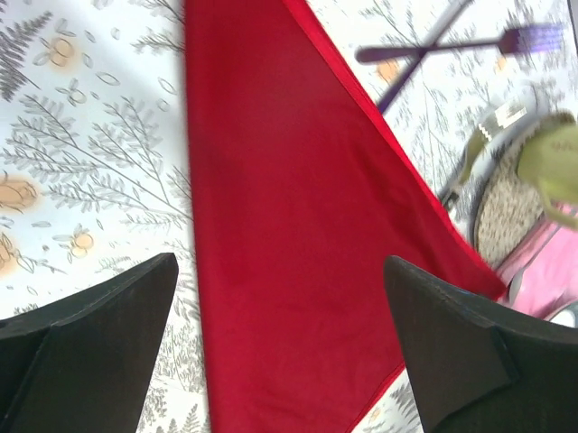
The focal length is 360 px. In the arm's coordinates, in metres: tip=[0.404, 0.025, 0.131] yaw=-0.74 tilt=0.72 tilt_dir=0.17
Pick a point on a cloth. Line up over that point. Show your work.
Cloth: at (310, 193)
Going straight down, the gripper lands at: (204, 199)
Gap right in the picture ≈ 0.082 m
Gap up in the picture ≈ -0.005 m
Picture right, in the arm's axes = (cos(yaw), sin(yaw)) = (cos(-0.74), sin(-0.74)) = (0.738, -0.674)
Picture up, in the arm's axes = (-sin(yaw), cos(yaw)) = (0.674, 0.738)
Move = gap right × picture right + gap up × picture up = 0.082 × (0.738, -0.674) + (-0.005) × (0.674, 0.738) = (0.057, -0.059) m
Target = tip + move = (0.404, 0.025) + (0.057, -0.059) = (0.461, -0.034) m
Distance to move = √(0.057² + (-0.059)²) = 0.082 m
Lined up already (within 0.02 m)? 0.082 ≥ 0.02, so no
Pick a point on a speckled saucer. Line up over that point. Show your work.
Speckled saucer: at (510, 207)
Going straight down, the gripper lands at: (204, 199)
Gap right in the picture ≈ 0.341 m
Gap up in the picture ≈ -0.050 m
Picture right, in the arm's axes = (cos(yaw), sin(yaw)) = (cos(-0.74), sin(-0.74)) = (0.738, -0.674)
Picture up, in the arm's axes = (-sin(yaw), cos(yaw)) = (0.674, 0.738)
Move = gap right × picture right + gap up × picture up = 0.341 × (0.738, -0.674) + (-0.050) × (0.674, 0.738) = (0.218, -0.267) m
Target = tip + move = (0.404, 0.025) + (0.218, -0.267) = (0.622, -0.242) m
Distance to move = √(0.218² + (-0.267)²) = 0.345 m
Lined up already (within 0.02 m)? 0.345 ≥ 0.02, so no
